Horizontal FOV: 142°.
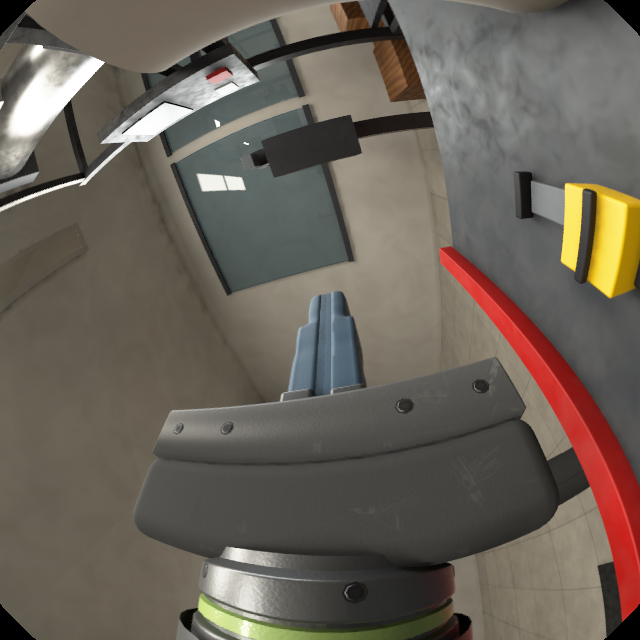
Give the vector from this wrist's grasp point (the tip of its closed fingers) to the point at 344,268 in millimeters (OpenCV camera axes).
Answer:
(291, -618, 2930)

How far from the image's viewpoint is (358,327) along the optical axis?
3567mm

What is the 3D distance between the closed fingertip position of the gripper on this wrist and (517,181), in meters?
0.200

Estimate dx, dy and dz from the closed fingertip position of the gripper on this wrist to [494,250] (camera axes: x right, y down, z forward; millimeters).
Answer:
(213, -80, 111)

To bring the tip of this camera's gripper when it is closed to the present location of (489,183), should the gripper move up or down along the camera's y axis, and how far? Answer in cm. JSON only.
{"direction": "up", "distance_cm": 15.0}

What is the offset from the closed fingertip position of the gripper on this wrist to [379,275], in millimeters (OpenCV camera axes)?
(733, -545, 2961)

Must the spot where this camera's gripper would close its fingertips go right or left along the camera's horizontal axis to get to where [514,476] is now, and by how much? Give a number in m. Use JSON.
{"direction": "right", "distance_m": 0.032}

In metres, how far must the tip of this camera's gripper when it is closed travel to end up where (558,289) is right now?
0.207

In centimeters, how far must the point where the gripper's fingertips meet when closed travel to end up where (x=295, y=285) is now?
312.9

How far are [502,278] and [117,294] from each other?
2734mm

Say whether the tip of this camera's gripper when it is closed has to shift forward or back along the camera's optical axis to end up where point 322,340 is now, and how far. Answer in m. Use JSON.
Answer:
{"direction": "back", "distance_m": 0.041}

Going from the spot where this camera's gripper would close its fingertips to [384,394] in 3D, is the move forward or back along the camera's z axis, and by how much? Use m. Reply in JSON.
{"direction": "back", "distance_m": 0.090}

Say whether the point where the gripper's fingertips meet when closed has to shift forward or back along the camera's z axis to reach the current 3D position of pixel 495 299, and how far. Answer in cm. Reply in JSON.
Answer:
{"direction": "forward", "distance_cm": 10.6}

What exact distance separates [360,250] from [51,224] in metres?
3.211

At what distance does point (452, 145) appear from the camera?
270 millimetres

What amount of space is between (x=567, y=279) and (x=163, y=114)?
1.598m

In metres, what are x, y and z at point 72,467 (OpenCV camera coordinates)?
(-1.812, 1.080, 1.029)

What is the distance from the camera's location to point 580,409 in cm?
11.9

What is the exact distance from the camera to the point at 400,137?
2173mm

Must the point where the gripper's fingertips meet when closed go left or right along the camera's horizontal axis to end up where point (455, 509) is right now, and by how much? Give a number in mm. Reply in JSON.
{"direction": "right", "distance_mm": 19}
